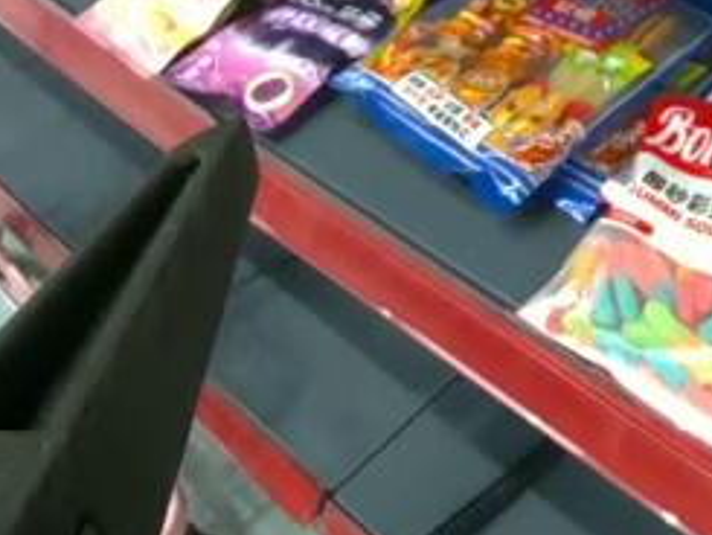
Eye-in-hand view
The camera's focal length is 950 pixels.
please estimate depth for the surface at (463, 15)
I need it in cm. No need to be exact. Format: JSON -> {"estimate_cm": 58}
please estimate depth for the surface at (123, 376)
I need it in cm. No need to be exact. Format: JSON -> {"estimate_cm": 9}
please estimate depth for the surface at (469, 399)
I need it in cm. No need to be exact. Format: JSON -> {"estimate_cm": 90}
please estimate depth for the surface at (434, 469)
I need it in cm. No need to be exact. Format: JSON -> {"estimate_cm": 87}
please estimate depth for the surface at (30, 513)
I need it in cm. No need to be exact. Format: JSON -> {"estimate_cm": 8}
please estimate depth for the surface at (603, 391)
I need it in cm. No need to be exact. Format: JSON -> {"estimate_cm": 43}
